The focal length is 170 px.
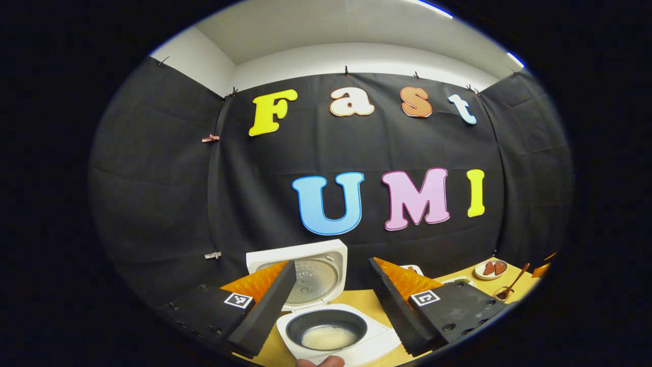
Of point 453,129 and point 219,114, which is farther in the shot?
point 219,114

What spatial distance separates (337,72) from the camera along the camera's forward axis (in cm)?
80.7

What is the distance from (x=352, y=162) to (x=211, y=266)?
0.972 meters

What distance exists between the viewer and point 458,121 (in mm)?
649

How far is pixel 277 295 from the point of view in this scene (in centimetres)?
8.7

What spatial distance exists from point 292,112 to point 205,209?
0.768 meters

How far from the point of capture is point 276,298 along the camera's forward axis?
3.30 inches

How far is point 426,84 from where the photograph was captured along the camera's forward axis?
70.3 cm

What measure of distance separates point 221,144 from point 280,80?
0.606 m

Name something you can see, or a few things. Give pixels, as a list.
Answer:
- open rice cooker (331, 331)

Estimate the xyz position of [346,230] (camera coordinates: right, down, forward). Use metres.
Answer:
(0.086, 0.219, 0.700)

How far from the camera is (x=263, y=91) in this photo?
83.0 cm

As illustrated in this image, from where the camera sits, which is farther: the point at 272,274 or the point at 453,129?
the point at 453,129

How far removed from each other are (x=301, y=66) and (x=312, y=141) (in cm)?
73.6

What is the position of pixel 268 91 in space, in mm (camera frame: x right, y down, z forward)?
(-377, -691, 826)

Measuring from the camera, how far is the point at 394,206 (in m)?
0.690

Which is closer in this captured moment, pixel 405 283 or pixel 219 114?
pixel 405 283

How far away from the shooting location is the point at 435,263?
612mm
